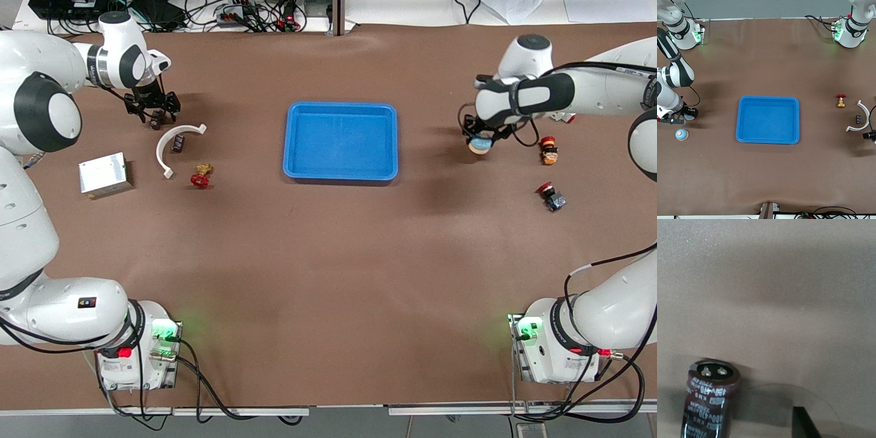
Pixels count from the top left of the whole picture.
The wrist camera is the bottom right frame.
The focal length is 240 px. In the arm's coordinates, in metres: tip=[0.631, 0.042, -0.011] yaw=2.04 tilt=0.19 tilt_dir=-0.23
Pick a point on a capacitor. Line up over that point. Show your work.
Capacitor: pixel (707, 416)
Going straight down, the gripper lands at: (723, 419)
Offset right in the image ≈ -0.002 m
Offset up in the image ≈ 0.022 m
Image right, in the arm's axes = (cos(yaw), sin(yaw)) = (cos(2.04), sin(2.04)) = (-0.452, 0.892)
Image up, in the arm's axes = (-sin(yaw), cos(yaw)) = (-0.892, -0.452)
Move = offset right × image right + offset up × image up = -0.002 × (-0.452, 0.892) + 0.022 × (-0.892, -0.452) = (-0.019, -0.012) m
Target = tip + move = (0.631, 0.042) + (-0.019, -0.012) = (0.612, 0.030) m
Length of the move = √((-0.019)² + (-0.012)²) = 0.022 m
Lined up before moving (within 0.02 m)? 0.022 ≥ 0.02, so no
